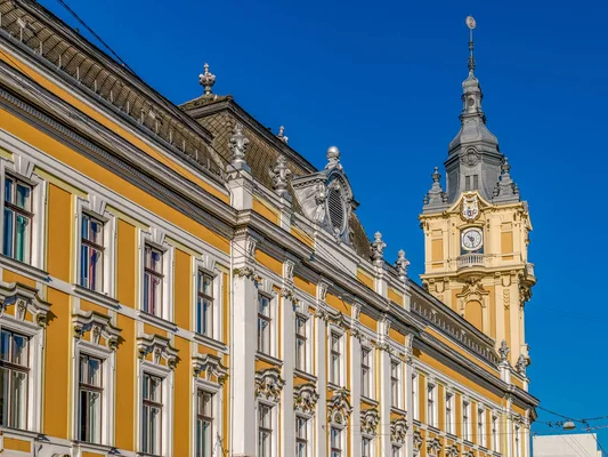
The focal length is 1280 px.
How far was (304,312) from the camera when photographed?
40595mm

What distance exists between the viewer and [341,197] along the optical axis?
147ft

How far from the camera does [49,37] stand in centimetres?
3151

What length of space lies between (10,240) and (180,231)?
7706 millimetres

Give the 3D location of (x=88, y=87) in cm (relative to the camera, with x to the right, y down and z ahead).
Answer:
(-521, -340, 3089)

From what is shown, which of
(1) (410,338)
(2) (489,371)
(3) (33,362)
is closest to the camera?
(3) (33,362)

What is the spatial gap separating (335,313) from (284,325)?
4.40 metres

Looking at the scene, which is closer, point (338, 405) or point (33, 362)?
point (33, 362)

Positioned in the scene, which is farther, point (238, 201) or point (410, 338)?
point (410, 338)

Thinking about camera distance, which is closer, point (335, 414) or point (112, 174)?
point (112, 174)

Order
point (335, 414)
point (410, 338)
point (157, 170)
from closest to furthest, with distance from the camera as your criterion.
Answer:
point (157, 170) → point (335, 414) → point (410, 338)

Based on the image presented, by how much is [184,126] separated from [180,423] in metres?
9.30

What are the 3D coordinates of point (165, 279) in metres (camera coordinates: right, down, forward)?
(-3.55, 1.30, 32.88)

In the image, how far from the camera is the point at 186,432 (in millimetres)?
32976

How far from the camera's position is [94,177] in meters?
30.0

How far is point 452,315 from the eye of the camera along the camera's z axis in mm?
61907

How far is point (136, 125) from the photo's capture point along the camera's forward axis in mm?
32028

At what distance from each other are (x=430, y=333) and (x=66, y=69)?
2667 cm

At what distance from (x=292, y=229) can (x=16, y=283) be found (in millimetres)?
15014

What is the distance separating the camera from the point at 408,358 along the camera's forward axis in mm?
49567

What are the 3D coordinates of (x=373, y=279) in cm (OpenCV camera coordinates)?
(256, 186, 4705)

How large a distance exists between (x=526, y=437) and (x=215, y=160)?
3657 centimetres

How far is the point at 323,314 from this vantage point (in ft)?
137
